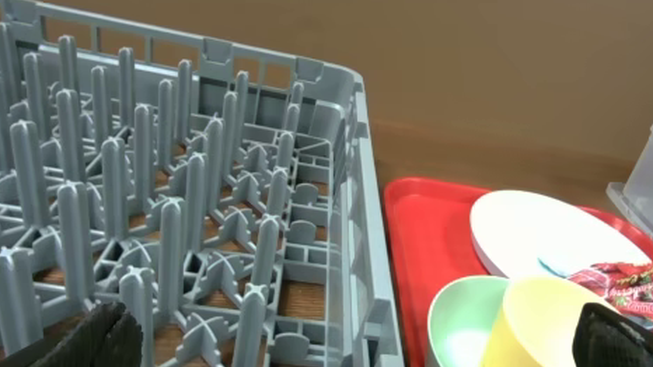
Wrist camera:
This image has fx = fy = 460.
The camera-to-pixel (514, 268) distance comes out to 39.0 centimetres.
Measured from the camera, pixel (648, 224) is 50.9 centimetres away.
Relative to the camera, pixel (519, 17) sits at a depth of 57.0 centimetres.
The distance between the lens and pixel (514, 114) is 64.5 centimetres.
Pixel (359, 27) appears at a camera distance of 57.3 centimetres.
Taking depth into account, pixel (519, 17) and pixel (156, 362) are 56.0 centimetres apart.
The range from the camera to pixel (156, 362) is 27.0 centimetres.
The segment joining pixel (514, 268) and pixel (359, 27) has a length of 35.2 centimetres.
